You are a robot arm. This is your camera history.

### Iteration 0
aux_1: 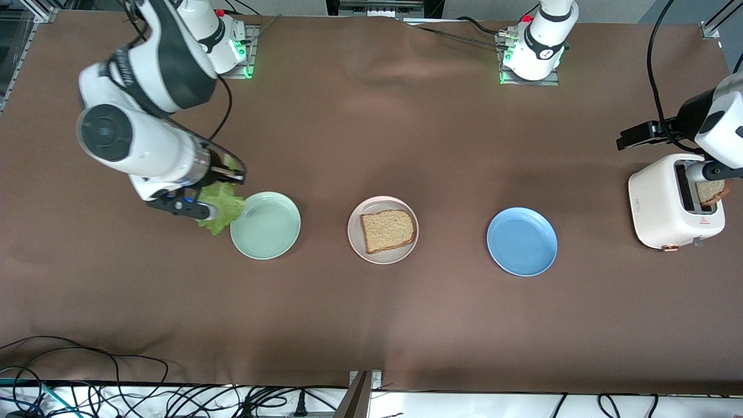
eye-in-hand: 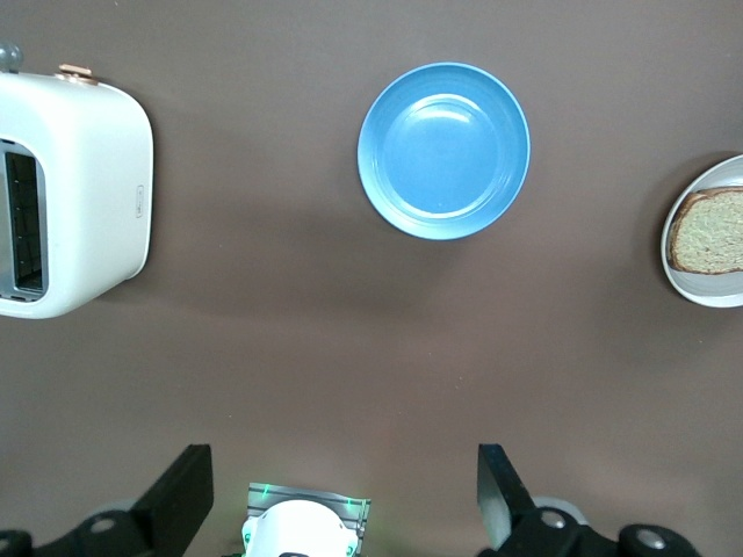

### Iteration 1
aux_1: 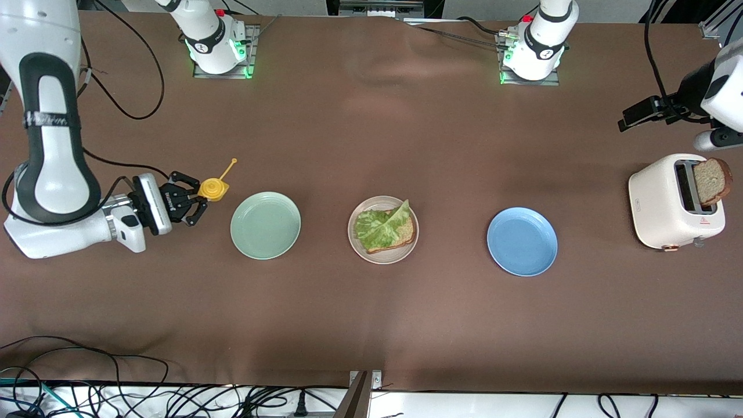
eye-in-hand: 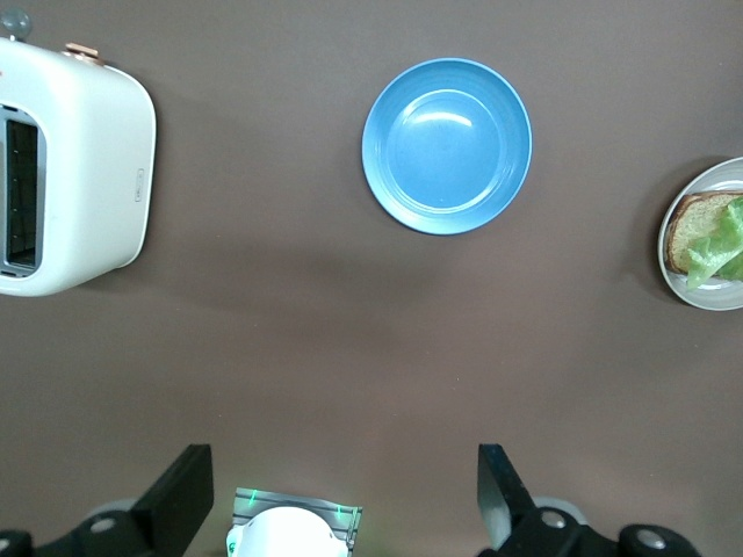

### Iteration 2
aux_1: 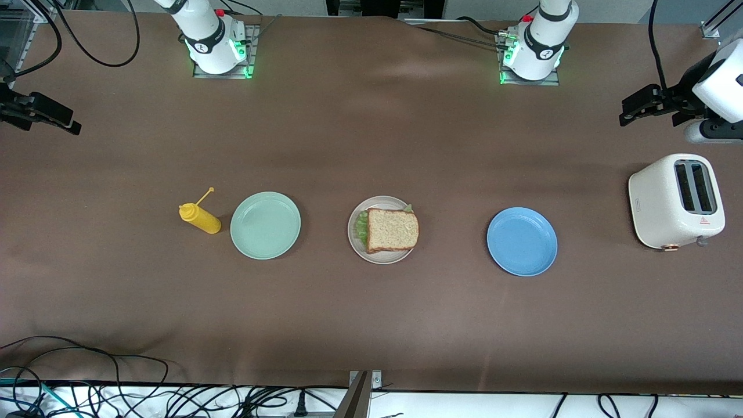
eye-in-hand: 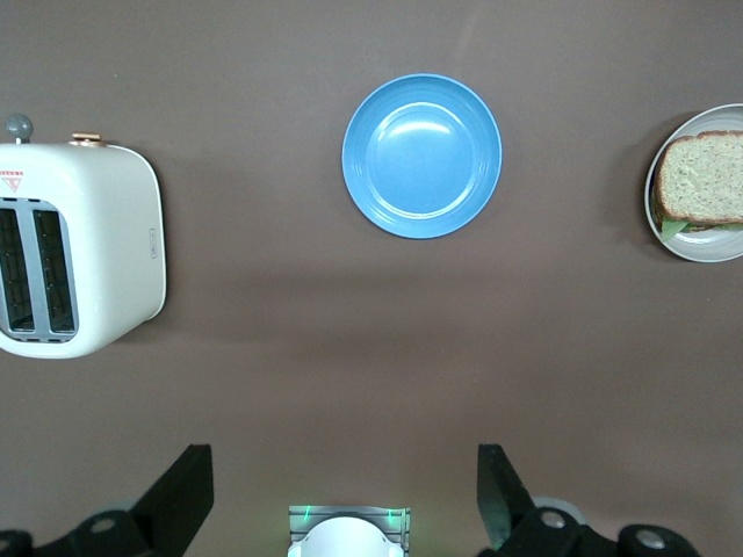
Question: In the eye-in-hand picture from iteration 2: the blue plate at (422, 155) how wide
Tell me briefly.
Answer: The blue plate at (422, 155): about 200 millimeters.

